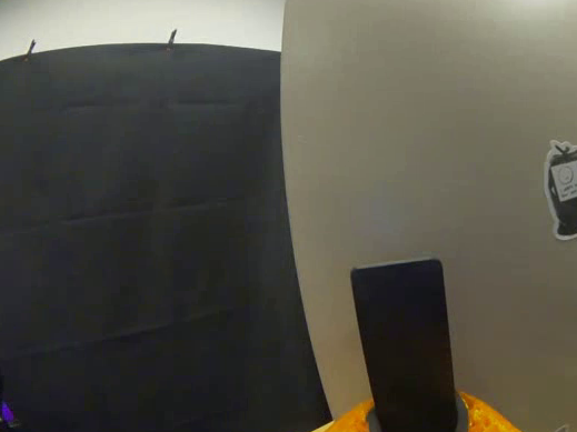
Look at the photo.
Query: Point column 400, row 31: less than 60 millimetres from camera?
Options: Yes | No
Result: No
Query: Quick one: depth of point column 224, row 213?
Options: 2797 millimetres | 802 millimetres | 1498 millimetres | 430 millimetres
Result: 802 millimetres
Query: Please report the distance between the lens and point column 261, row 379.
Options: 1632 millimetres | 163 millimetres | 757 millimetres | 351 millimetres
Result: 757 millimetres
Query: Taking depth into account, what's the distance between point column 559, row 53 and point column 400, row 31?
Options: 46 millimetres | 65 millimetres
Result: 65 millimetres
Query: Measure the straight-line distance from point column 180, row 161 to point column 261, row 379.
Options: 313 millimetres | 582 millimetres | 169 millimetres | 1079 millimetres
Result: 582 millimetres
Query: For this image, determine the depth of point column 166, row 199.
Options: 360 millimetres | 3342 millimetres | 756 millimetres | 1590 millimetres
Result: 756 millimetres
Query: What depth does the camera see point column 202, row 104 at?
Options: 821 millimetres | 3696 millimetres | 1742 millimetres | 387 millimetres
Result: 821 millimetres
